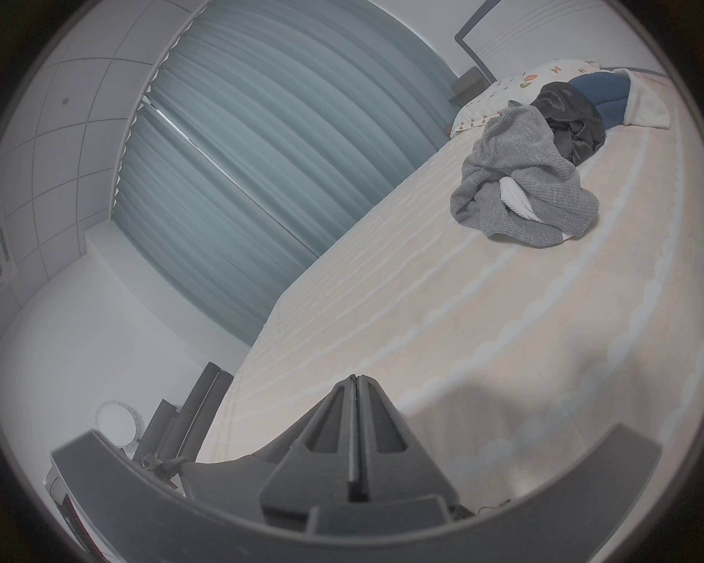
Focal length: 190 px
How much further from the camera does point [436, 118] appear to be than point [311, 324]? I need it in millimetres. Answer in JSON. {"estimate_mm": 512}
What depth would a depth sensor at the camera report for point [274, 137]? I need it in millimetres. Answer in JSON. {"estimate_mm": 1125}
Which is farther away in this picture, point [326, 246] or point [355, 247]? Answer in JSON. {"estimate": "point [326, 246]"}
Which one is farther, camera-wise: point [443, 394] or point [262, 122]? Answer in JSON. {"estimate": "point [262, 122]"}
